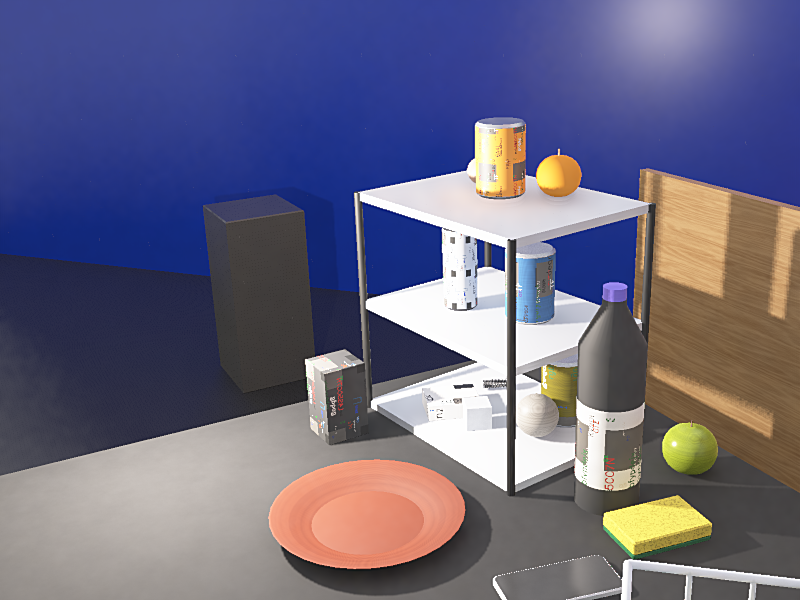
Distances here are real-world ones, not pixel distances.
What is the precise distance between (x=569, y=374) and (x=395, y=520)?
36.5 cm

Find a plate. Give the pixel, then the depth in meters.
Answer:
[366,514], 1.277 meters

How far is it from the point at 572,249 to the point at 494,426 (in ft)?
7.766

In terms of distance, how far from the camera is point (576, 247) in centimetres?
374.3

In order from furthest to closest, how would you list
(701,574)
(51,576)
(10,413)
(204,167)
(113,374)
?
1. (204,167)
2. (113,374)
3. (10,413)
4. (51,576)
5. (701,574)

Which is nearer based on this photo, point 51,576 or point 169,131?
point 51,576

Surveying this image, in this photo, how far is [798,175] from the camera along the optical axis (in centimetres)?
333.2

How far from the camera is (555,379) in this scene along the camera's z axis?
1.444 metres

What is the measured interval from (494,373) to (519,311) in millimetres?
300

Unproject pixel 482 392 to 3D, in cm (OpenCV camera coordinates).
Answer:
(14.0, 15.7, 160.0)

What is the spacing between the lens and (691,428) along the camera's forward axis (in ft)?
4.371

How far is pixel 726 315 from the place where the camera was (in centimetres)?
168.6

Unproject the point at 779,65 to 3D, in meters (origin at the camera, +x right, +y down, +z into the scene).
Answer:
(1.308, -0.808, 3.239)

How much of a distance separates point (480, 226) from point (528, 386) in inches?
17.73

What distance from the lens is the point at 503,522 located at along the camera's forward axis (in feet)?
4.114

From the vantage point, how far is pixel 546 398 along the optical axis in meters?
1.427

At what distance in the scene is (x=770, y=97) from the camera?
328.4 cm

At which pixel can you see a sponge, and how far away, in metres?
[656, 527], 1.187 metres

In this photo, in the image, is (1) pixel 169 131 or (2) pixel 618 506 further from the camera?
(1) pixel 169 131
